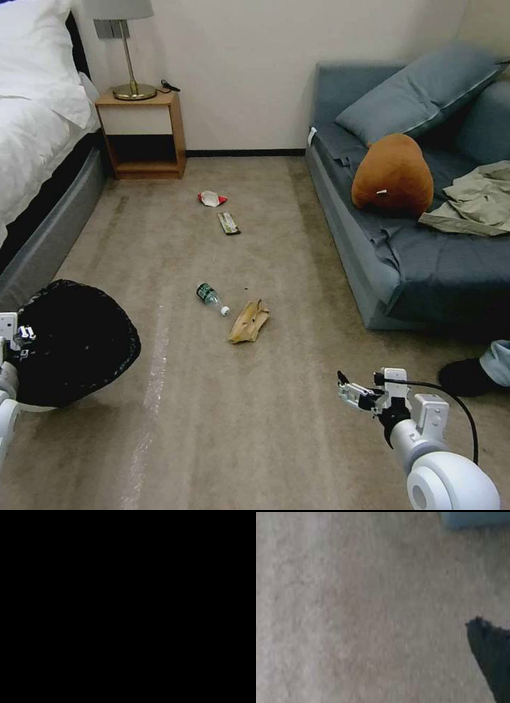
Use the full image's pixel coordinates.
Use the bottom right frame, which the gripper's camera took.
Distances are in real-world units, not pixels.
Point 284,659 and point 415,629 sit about 7.4 inches from each other.
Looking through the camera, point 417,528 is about 22.2 inches away.
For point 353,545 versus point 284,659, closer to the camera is point 284,659.
